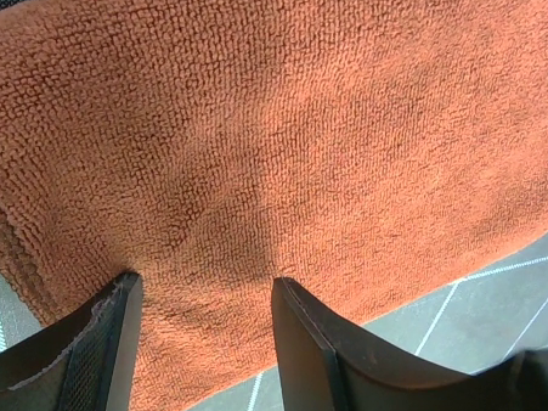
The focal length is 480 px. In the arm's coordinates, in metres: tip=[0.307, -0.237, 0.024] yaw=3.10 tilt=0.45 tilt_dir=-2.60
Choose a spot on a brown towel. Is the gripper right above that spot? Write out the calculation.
Brown towel: at (357, 114)
Going straight down, the gripper lands at: (204, 286)
Gap right in the picture ≈ 0.045 m
Gap up in the picture ≈ 0.051 m
Picture right, in the arm's axes = (cos(yaw), sin(yaw)) = (cos(3.10), sin(3.10)) = (-0.999, 0.042)
Picture up, in the arm's axes = (-sin(yaw), cos(yaw)) = (-0.042, -0.999)
Move = gap right × picture right + gap up × picture up = 0.045 × (-0.999, 0.042) + 0.051 × (-0.042, -0.999) = (-0.047, -0.049) m
New position = tip + move = (0.307, -0.237) + (-0.047, -0.049) = (0.260, -0.286) m
Length of the move = √((-0.047)² + (-0.049)²) = 0.068 m
Lined up (within 0.02 m)? 0.068 ≥ 0.02, so no
